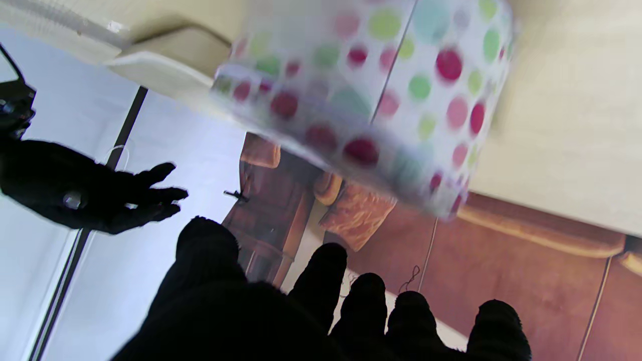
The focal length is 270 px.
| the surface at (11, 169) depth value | 0.26 m |
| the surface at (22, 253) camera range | 0.74 m |
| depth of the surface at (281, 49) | 0.09 m |
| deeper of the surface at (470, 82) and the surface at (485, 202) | the surface at (485, 202) |
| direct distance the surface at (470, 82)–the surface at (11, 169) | 0.40 m |
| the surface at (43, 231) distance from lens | 0.77 m |
